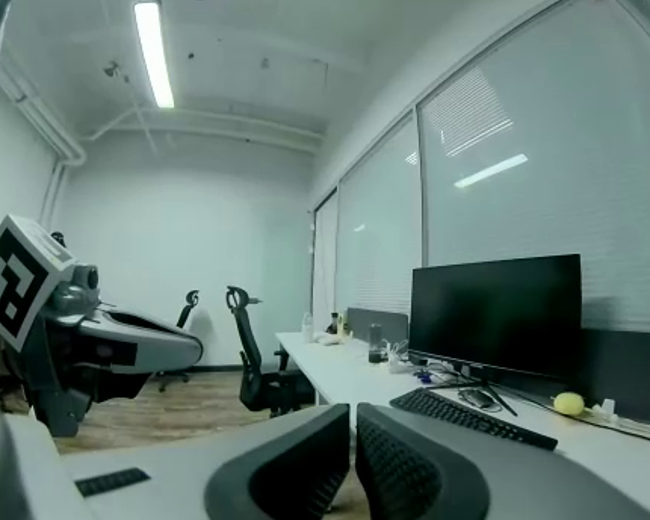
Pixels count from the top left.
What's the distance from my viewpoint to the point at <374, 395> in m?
0.64

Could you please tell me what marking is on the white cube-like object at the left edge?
A black and white, blocky square marker pattern

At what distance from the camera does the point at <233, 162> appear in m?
3.35

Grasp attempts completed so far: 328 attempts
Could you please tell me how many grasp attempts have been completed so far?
328 attempts

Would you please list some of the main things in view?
Monitor, keyboard, mouse, desks, office chairs, robotic equipment, gripper fingers

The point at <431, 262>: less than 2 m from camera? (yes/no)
yes

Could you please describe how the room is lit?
A bright tube light on the ceiling lights the room with a cool, slightly greenish tint.

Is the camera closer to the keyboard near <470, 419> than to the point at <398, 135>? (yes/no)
yes

